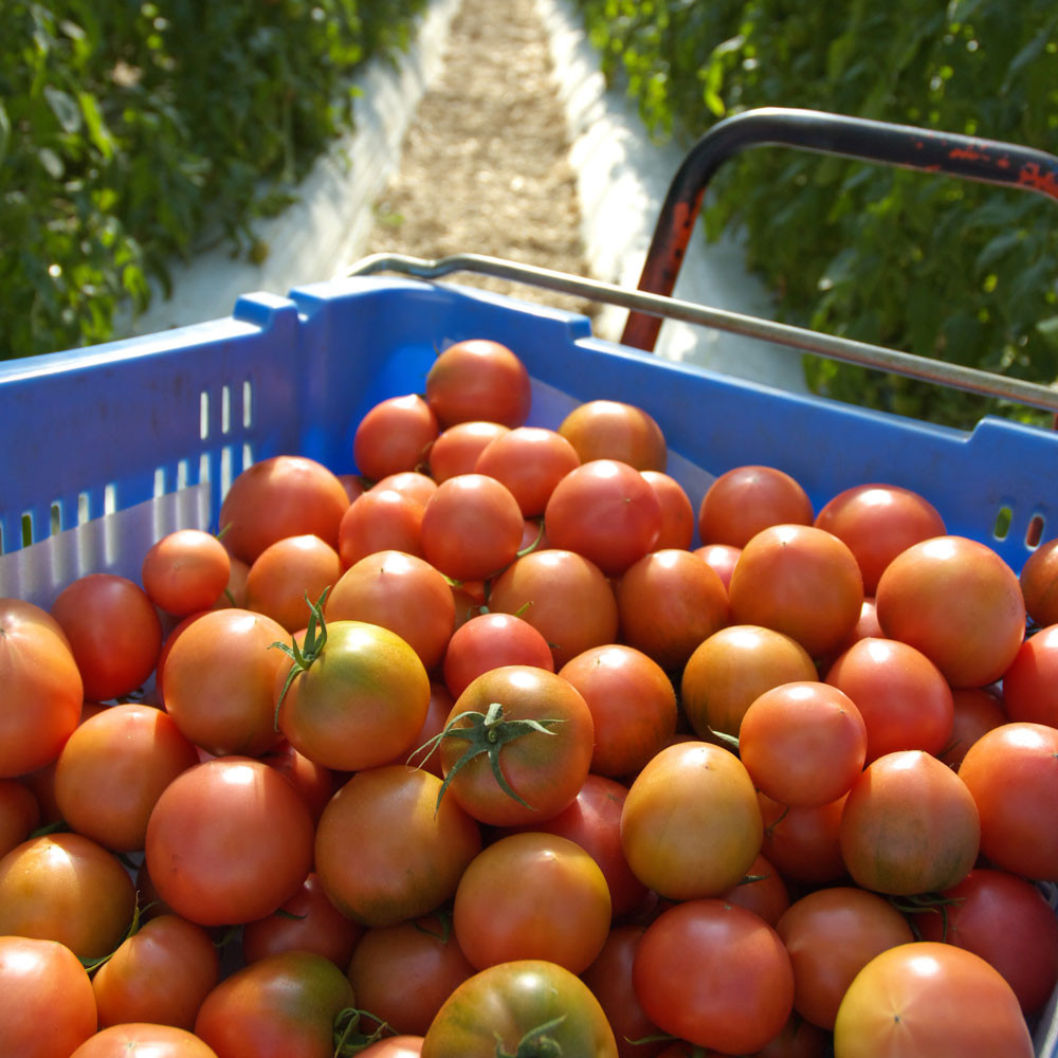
Measure the width of the red tomato at (391,846) from the image. [centimetres] Leave out the unit.
6.8
